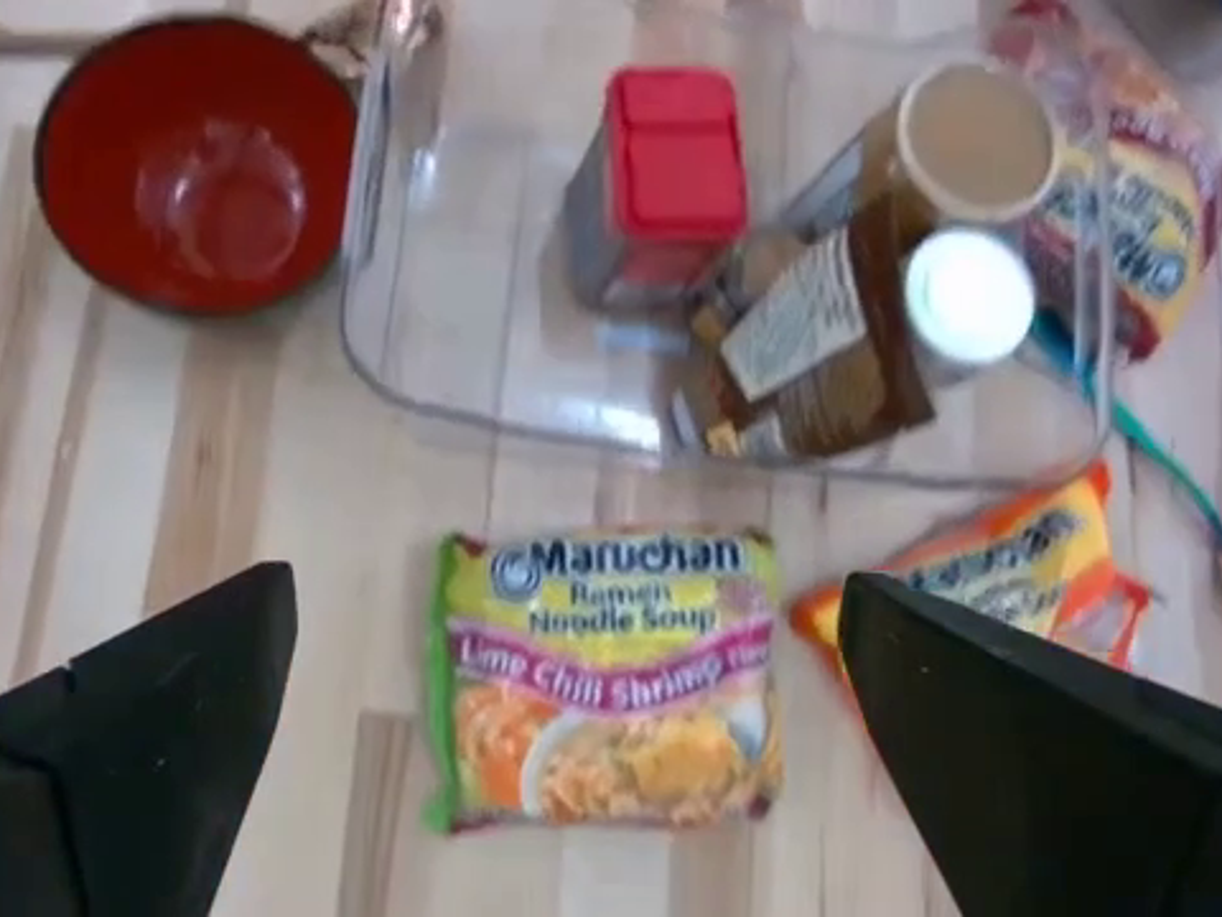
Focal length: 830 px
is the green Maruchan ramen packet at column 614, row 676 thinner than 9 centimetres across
nope

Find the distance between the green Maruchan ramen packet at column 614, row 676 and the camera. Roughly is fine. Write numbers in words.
thirty centimetres

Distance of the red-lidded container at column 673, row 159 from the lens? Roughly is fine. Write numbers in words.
twenty-nine centimetres

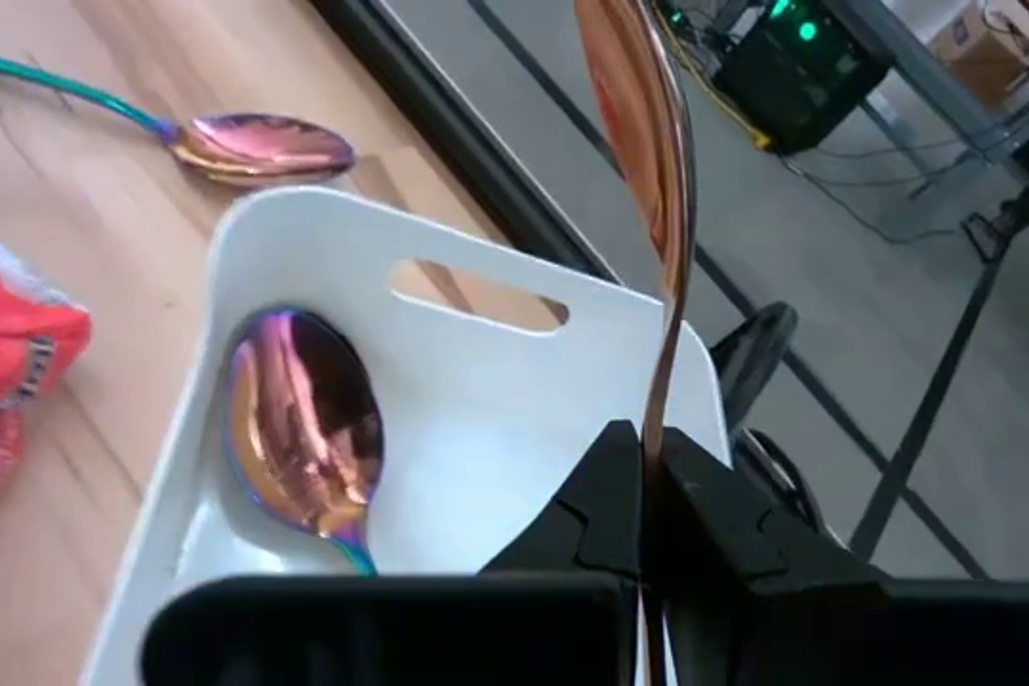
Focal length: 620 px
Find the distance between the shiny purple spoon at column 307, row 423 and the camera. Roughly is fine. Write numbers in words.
sixteen centimetres

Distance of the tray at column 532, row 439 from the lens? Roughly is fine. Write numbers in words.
twenty-four centimetres

